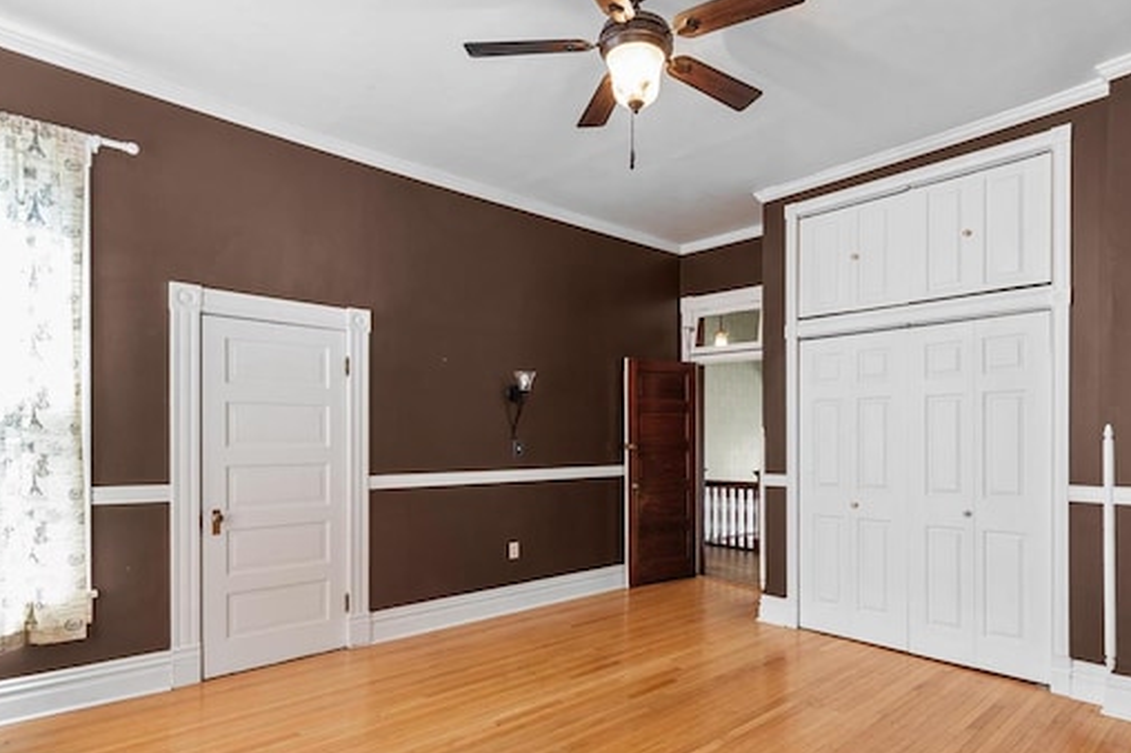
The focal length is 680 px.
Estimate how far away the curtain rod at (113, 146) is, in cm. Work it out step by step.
Edges: (88, 143), (140, 147)
Real size ~ 26.7 cm
Size in pixels = sqrt((140 - 88)**2 + (147 - 143)**2) = 52 px
Distance from the camera = focal length * real size / size in pixels = 680 * 26.7 / 52 = 349.2 cm
